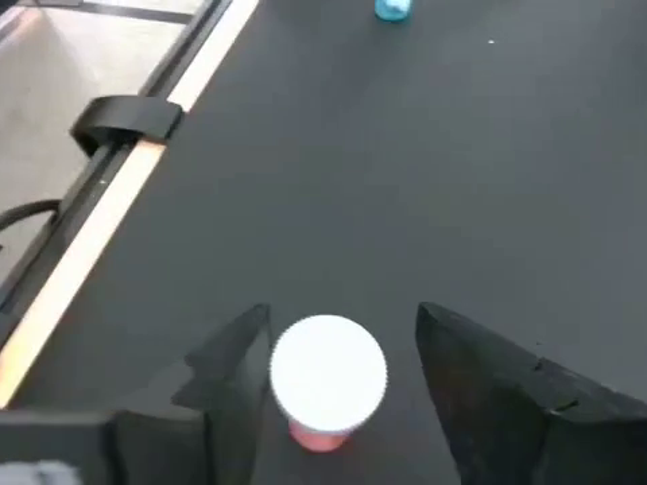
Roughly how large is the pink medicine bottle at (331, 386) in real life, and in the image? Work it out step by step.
True span ≈ 2.6 cm
Endpoints: (280, 335), (366, 420)
Span in the image = √((366 - 280)² + (420 - 335)²) = 121 px
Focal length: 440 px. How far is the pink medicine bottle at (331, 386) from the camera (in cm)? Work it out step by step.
Depth = focal length × true span / span in the image = 440 × 2.6 / 121 = 9.5 cm
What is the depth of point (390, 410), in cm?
15.0
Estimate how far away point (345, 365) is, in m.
0.096
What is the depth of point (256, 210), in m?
0.199
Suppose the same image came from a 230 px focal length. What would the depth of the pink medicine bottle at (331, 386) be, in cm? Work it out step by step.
Depth = focal length × true span / span in the image = 230 × 2.6 / 121 = 4.9 cm
